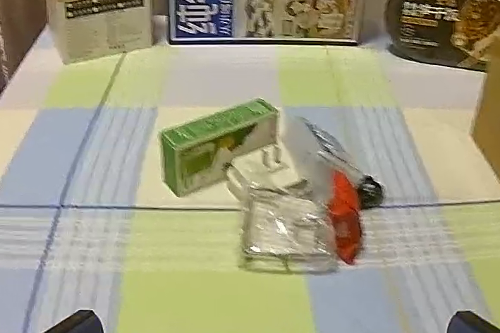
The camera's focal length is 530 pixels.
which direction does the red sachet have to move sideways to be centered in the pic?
left
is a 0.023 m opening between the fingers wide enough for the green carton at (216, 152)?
no
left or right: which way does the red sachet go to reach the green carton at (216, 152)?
left
